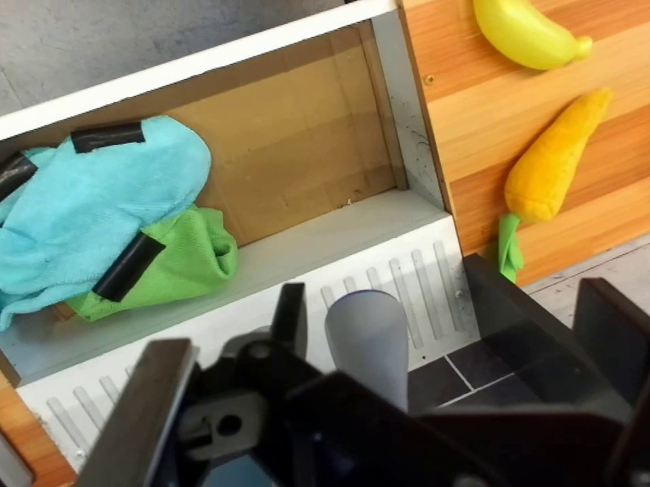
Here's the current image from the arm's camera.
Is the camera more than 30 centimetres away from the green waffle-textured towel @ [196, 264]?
yep
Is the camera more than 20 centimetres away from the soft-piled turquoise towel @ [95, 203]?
yep
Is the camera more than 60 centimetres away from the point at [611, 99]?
nope
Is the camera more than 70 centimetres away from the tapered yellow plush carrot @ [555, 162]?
nope
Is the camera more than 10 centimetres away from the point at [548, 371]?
yep
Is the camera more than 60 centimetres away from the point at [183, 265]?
nope
